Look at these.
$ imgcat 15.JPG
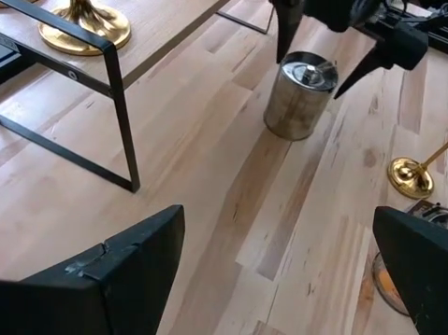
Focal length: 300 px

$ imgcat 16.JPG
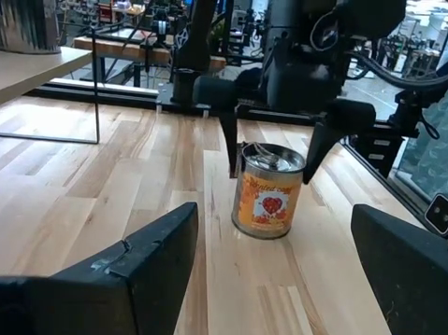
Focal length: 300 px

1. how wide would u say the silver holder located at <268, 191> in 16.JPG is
7.4cm.
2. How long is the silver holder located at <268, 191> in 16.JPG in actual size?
11.4cm.
